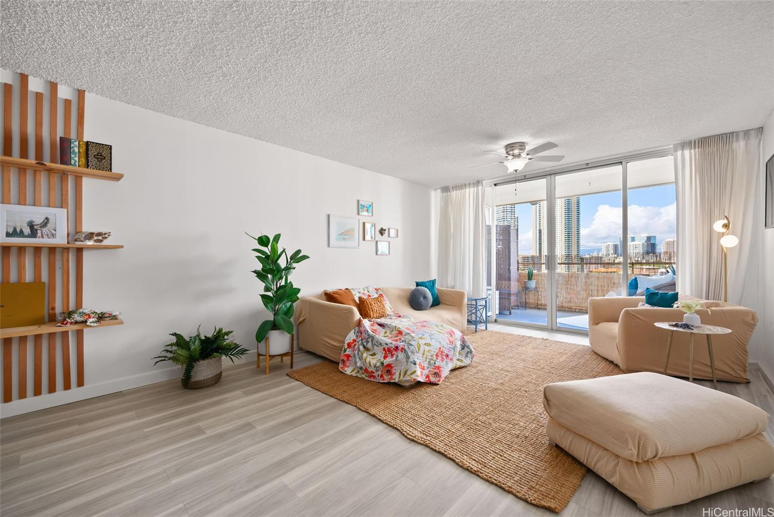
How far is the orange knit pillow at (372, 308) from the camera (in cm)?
396.1
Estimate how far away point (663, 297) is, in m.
3.424
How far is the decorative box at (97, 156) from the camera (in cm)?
263.1
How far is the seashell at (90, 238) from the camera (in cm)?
259.6
